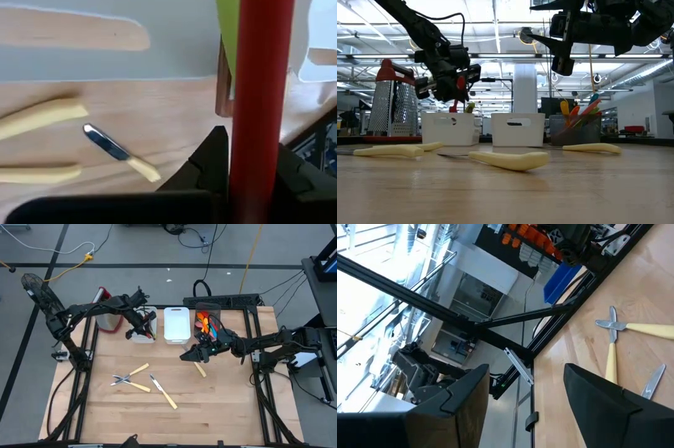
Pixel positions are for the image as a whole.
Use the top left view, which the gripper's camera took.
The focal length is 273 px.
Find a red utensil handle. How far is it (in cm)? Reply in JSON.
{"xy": [263, 60], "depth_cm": 5.6}
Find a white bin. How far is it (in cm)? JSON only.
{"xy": [91, 10], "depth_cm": 15.9}
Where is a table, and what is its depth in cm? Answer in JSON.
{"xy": [175, 116], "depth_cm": 32.0}
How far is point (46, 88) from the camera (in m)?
0.195
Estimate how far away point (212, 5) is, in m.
0.196
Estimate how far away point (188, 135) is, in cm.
38.8
